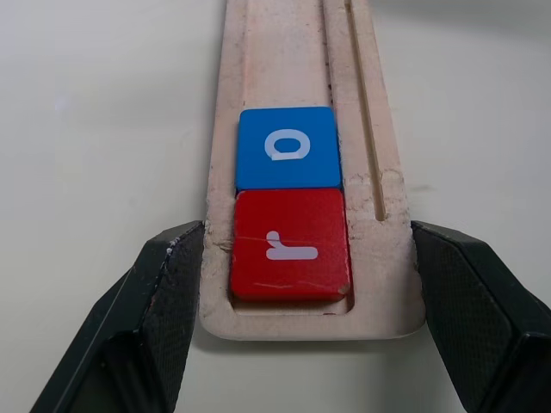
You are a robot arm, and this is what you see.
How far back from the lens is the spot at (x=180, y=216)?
10.8 centimeters
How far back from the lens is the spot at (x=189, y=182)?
11.3 centimeters
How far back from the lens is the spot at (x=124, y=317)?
6.1 centimeters
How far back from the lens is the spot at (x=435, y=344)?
8.6 centimeters
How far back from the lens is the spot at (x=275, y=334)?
8.3 centimeters
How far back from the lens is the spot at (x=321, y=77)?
12.3 centimeters
